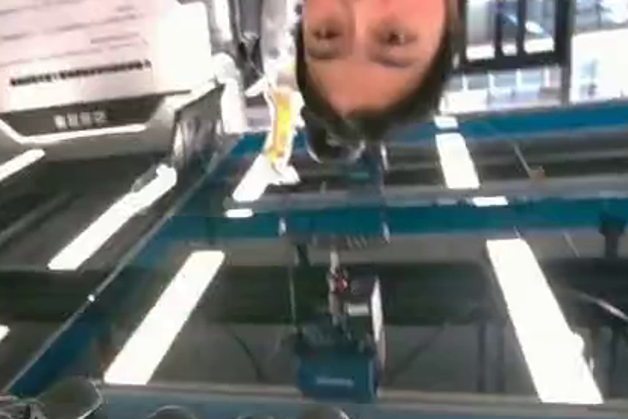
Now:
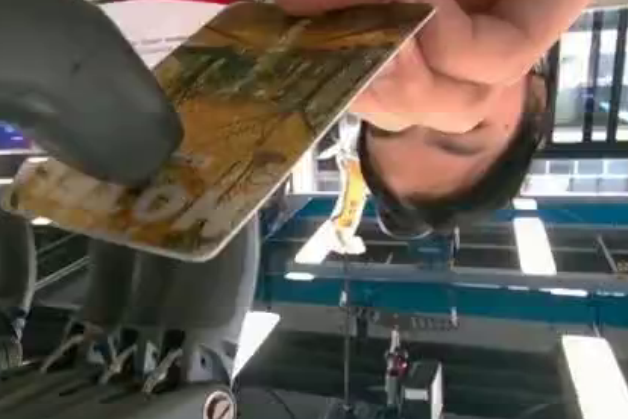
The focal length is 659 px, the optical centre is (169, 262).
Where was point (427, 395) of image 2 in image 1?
[367, 309]
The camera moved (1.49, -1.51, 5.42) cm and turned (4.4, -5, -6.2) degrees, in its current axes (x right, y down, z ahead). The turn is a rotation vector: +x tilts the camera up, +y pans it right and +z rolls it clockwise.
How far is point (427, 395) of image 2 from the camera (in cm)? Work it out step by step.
Same point in image 1: (367, 309)
Lens distortion: small
Corrected for the turn = (367, 309) rotated by (-4.4, 5, 6.2) degrees = (424, 388)
Parallax in y = 388 - 395 = -7 px, too small to triangulate
Depth by eye ≈ 191.7 cm
